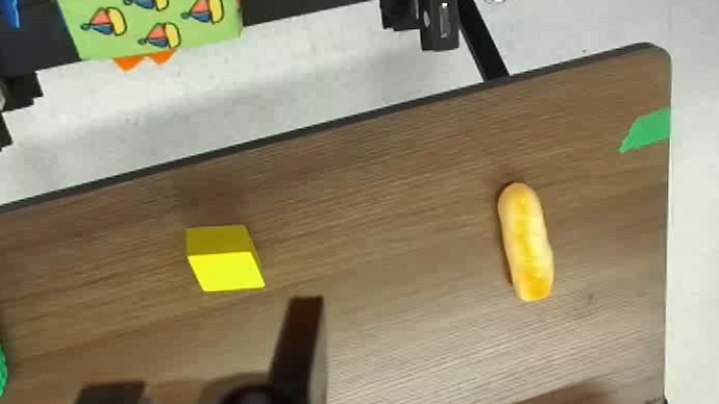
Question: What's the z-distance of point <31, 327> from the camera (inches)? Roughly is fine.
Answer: 20 inches

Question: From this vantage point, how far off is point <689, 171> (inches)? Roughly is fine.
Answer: 58 inches

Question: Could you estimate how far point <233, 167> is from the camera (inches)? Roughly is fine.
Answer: 20 inches

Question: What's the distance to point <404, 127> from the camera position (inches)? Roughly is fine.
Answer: 20 inches

